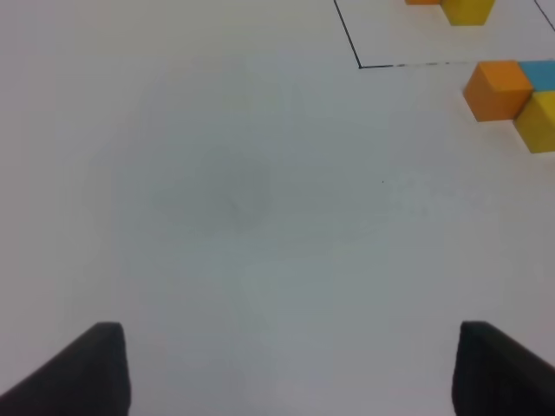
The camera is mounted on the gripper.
How far is the yellow block located at x=534, y=123 from where the picture was taken?
[A] 6 cm [B] 47 cm [C] 12 cm [D] 24 cm
[B]
what sideways move puts the gripper in line with the orange block located at x=498, y=91?
[A] left by 19 cm [B] right by 19 cm
[B]
Figure out whether the yellow block located at x=534, y=123 lies left or right of the hand.
[A] right [B] left
[A]
